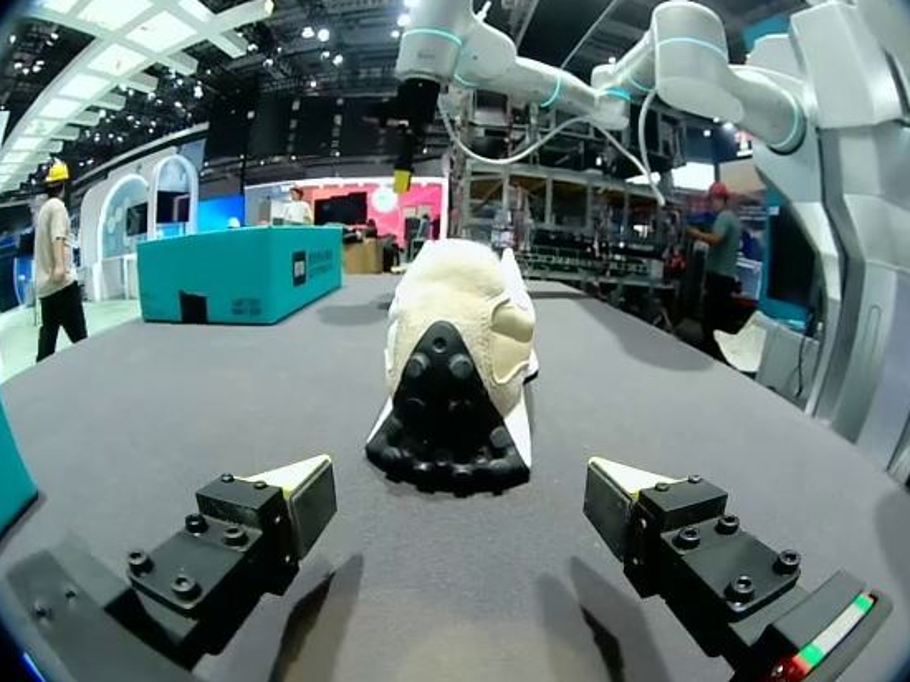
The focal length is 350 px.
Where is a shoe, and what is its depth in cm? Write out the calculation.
Pixel: (449, 431)
Endpoints: (447, 488), (460, 240)
Size in pixels = √((460 - 447)² + (488 - 240)²) = 248 px
Real size ≈ 12.0 cm
Depth = focal length × real size / size in pixels = 350 × 12.0 / 248 = 16.9 cm
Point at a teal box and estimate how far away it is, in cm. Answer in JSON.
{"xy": [253, 273], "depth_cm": 41.0}
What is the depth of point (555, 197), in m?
2.477
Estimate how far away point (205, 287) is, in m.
0.403
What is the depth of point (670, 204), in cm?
240.6
